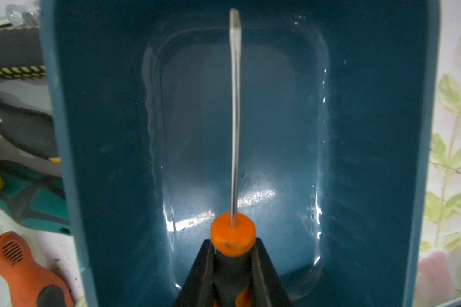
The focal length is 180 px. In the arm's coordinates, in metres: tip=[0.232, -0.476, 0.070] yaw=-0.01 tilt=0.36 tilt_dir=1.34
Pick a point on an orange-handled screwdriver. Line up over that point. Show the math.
Orange-handled screwdriver: pixel (39, 293)
Spot straight below the gripper: (232, 250)
Offset right in the picture ≈ -0.141 m
Offset up in the picture ≈ -0.055 m
Picture right, in the arm's axes = (cos(yaw), sin(yaw)) = (cos(-0.01), sin(-0.01)) = (1.000, -0.010)
Picture up, in the arm's axes = (-sin(yaw), cos(yaw)) = (0.010, 1.000)
Move = offset right * picture right + offset up * picture up = -0.141 * (1.000, -0.010) + (-0.055) * (0.010, 1.000) = (-0.142, -0.054) m
Goal = tip + move = (0.232, -0.476) + (-0.142, -0.054) = (0.090, -0.530) m
Distance to move = sqrt((-0.142)^2 + (-0.054)^2) = 0.152 m
Already lined up (within 0.02 m)? 0.152 >= 0.02, so no
